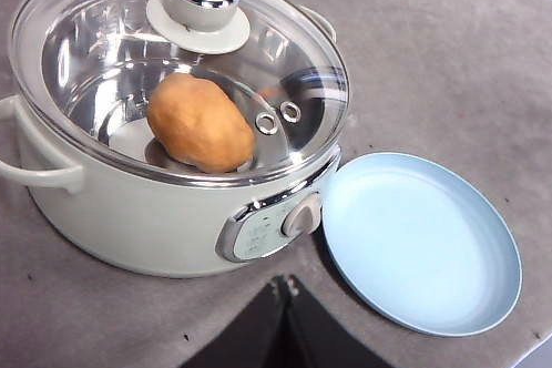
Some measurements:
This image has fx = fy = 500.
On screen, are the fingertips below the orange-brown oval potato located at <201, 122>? yes
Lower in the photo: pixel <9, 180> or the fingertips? the fingertips
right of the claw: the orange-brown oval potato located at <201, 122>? no
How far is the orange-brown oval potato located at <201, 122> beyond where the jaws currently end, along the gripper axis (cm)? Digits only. 25.7
